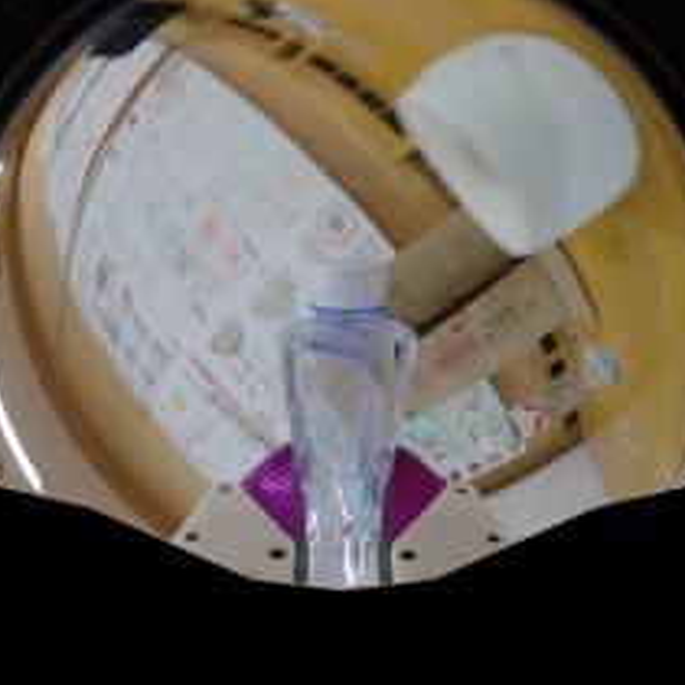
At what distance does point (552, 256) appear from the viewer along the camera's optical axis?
0.826 ft

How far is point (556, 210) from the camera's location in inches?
2.68

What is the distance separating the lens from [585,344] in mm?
300

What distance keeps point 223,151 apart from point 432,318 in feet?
1.93

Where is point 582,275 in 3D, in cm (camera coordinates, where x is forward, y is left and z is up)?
(21.2, -25.4, 6.7)

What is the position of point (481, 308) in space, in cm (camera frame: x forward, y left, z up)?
(34.6, -18.4, 4.4)

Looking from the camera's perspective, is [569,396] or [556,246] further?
[569,396]

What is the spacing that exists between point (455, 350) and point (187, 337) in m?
0.73

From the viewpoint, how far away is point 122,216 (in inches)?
25.32

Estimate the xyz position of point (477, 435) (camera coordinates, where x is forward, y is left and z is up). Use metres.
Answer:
(0.680, -0.364, -0.254)

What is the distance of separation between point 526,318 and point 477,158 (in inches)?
13.48

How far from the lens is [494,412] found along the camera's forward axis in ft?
2.10

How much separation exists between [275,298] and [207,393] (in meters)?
0.44

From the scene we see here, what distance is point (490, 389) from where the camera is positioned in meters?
0.62

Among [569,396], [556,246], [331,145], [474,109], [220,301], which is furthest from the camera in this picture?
[220,301]

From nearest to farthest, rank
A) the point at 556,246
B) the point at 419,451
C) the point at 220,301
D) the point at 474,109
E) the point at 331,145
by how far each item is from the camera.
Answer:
1. the point at 474,109
2. the point at 556,246
3. the point at 331,145
4. the point at 220,301
5. the point at 419,451

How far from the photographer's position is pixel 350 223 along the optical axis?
20.73 inches

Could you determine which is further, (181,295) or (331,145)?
(181,295)

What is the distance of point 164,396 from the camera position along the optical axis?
3.055 feet

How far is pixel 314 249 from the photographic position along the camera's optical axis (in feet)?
1.86

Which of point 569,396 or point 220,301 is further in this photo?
point 220,301

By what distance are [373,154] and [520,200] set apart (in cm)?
51.4

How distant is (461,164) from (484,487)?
96.0cm
